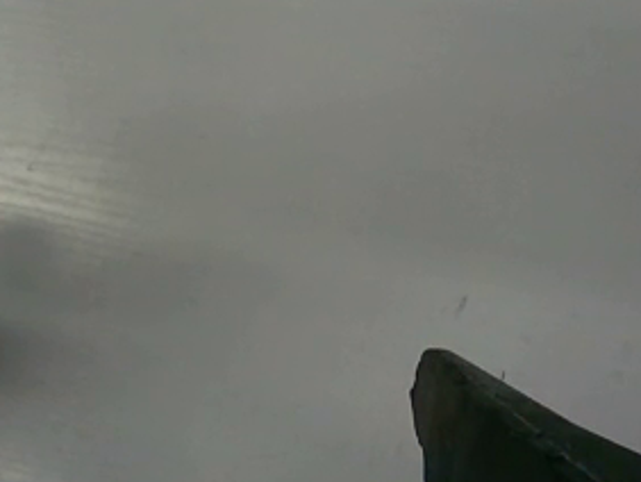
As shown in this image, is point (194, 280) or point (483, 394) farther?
point (194, 280)

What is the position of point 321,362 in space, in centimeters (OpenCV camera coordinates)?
(0.0, 5.2, 38.8)

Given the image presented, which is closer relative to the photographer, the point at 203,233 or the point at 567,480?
the point at 567,480

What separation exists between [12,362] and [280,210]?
135mm

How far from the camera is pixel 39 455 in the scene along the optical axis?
0.38 m

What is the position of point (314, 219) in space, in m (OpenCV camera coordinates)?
(-0.003, -0.009, 0.391)

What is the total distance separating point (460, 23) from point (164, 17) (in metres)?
0.13

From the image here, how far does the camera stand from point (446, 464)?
0.441 ft

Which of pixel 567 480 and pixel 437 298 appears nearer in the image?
pixel 567 480

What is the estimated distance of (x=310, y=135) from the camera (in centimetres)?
39.3

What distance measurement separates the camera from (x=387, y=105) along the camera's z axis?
396 millimetres

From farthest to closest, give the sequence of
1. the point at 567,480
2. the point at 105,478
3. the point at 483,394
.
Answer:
1. the point at 105,478
2. the point at 483,394
3. the point at 567,480

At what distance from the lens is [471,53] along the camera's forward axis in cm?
40.0

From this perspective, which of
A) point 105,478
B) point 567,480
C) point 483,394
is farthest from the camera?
point 105,478

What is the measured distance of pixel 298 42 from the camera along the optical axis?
0.39 m

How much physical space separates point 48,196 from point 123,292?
0.176ft

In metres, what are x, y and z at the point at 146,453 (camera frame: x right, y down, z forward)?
(-0.075, 0.092, 0.380)

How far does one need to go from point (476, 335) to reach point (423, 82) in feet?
0.36

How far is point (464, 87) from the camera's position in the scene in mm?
399

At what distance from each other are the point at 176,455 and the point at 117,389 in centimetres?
3.8

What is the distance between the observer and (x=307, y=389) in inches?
15.24

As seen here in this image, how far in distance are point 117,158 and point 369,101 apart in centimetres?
11.2

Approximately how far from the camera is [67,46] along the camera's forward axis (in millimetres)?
386
